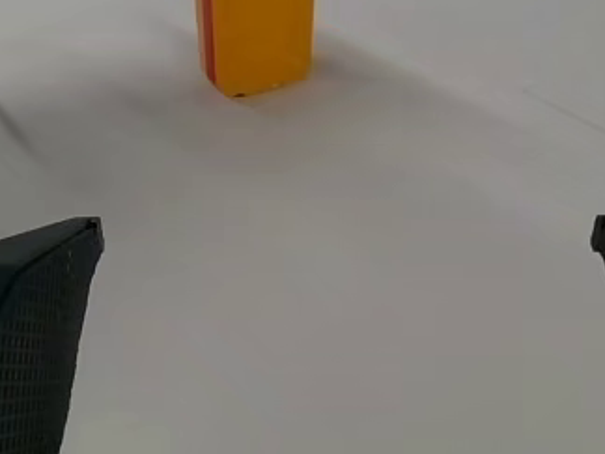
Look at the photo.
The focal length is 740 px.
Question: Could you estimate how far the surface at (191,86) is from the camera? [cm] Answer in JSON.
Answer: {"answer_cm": 39.3}

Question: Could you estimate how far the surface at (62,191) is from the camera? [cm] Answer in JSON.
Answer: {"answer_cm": 32.2}

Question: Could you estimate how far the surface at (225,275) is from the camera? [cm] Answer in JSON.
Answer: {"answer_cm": 28.0}

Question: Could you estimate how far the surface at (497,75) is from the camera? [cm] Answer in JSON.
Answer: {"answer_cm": 39.7}

